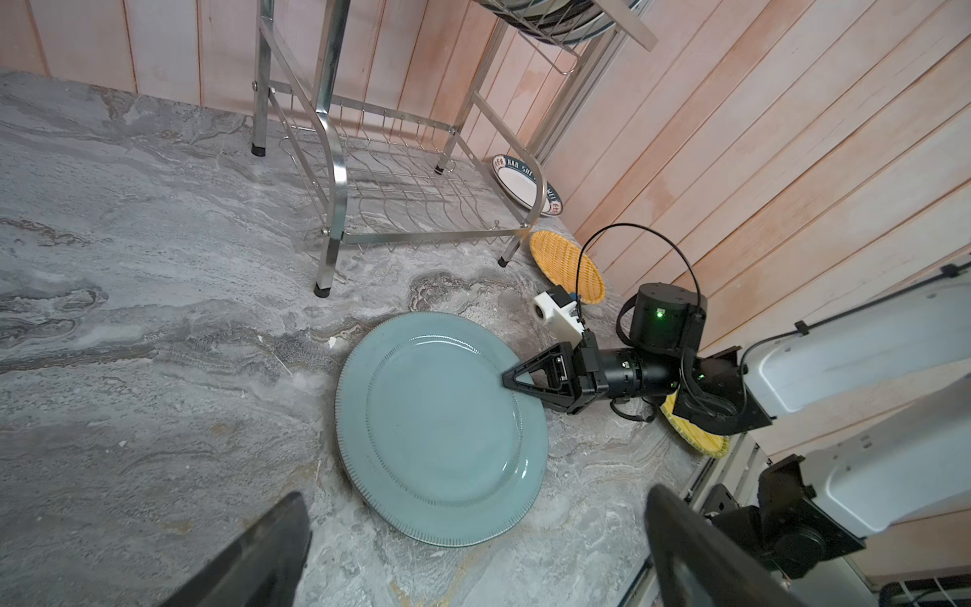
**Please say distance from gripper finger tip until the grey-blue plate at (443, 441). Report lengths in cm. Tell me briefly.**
Around 25 cm to the grey-blue plate.

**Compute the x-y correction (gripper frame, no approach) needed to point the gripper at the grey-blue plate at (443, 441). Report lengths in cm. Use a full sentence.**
Move the gripper 3 cm to the left and 17 cm down.

